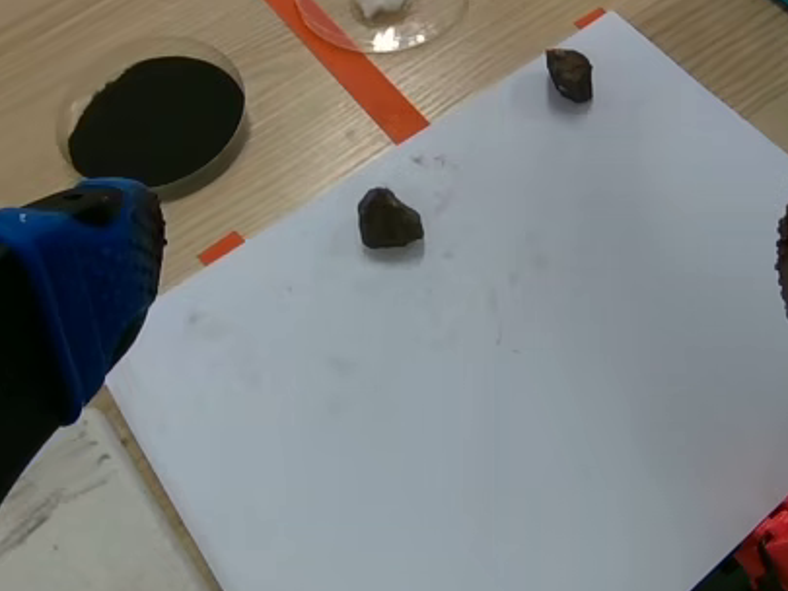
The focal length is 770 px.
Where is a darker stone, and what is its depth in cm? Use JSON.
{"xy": [390, 222], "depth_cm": 31.5}
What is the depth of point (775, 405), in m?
0.291
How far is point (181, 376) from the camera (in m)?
0.299
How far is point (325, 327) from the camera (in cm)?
30.9
